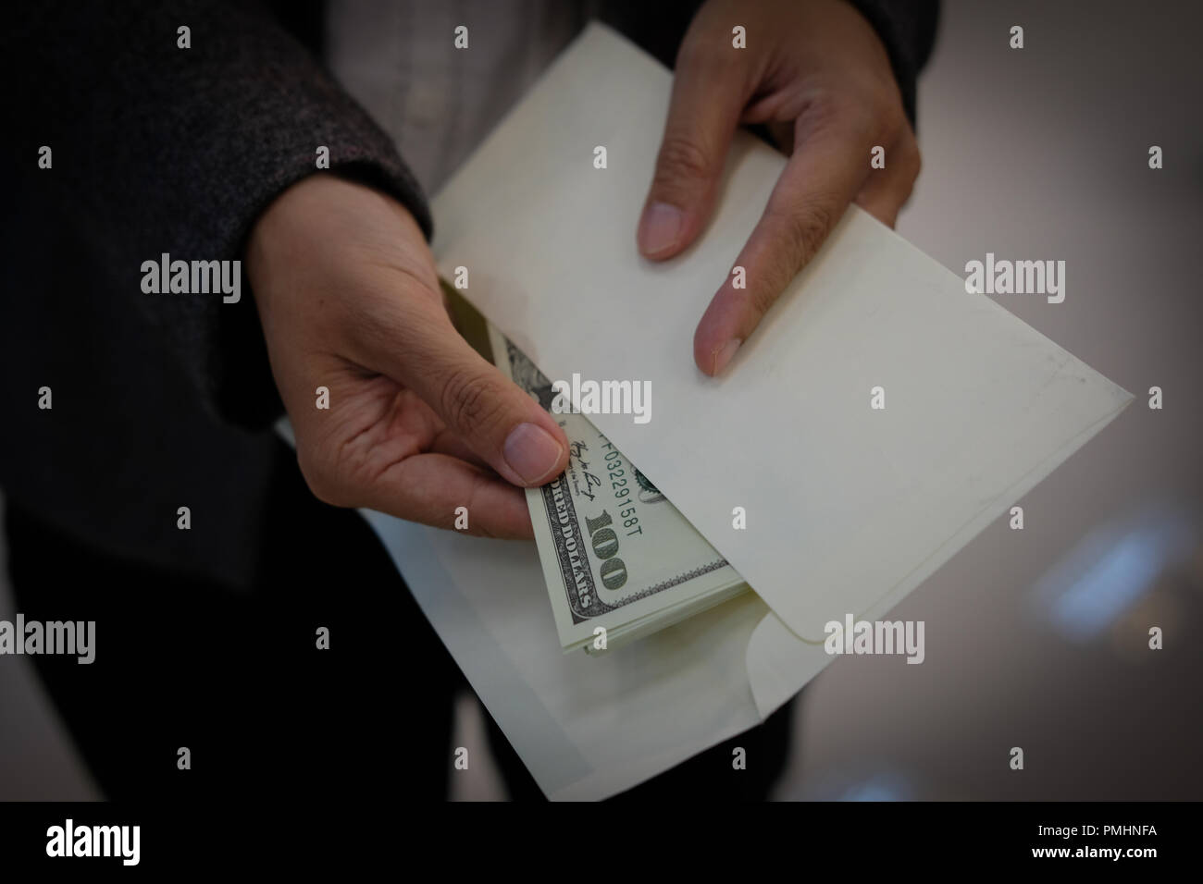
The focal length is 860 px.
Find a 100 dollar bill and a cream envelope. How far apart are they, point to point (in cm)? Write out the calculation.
100 dollar bill: at (612, 534), depth: about 27.2 cm
Cream envelope: at (726, 428), depth: about 27.0 cm
Gap across the image: about 4.9 cm
Depth gap = 27.2 - 27.0 = 0.2 cm
Distance = sqrt(gap across the image^2 + depth gap^2) = sqrt(4.9^2 + 0.2^2) = 4.9 cm
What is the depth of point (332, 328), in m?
0.293
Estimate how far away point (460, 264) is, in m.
0.346
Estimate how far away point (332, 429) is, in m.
0.291
